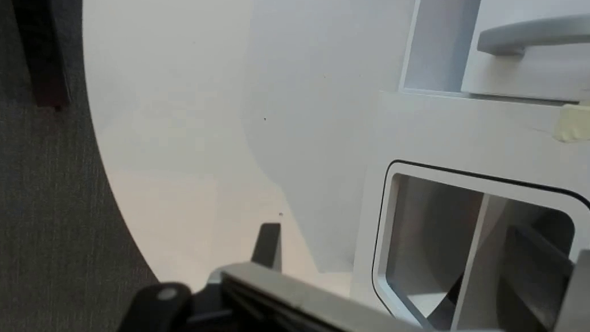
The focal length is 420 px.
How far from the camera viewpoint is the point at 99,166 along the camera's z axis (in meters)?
1.099

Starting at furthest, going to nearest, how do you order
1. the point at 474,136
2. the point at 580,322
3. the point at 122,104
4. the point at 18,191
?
the point at 18,191
the point at 122,104
the point at 474,136
the point at 580,322

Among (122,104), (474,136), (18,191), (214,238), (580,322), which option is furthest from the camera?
(18,191)

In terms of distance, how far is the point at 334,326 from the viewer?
8.5 centimetres

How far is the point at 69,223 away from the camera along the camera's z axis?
1.114m

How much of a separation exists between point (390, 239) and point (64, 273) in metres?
1.038

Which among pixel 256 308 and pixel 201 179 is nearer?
pixel 256 308

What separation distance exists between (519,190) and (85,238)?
114.1cm

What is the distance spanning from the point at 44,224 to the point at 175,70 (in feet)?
2.948

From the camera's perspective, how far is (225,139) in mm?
441

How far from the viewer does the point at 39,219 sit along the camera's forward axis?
1.093 meters

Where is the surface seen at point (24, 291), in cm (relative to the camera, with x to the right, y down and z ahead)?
(-71.5, 33.5, 113.4)

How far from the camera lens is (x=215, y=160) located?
17.47 inches

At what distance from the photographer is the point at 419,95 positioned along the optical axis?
1.123ft

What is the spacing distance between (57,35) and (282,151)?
81.1 cm

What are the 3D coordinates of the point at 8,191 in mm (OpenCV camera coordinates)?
(-700, 62, 1059)

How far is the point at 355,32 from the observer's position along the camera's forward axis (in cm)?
44.9

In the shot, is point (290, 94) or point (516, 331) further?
point (290, 94)

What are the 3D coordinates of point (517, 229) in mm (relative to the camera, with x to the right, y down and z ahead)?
(80, 23, 146)

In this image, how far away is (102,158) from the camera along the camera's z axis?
0.414 m

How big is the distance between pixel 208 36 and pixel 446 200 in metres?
0.292

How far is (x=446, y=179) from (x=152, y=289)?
0.245 metres

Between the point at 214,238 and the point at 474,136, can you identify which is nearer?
the point at 474,136
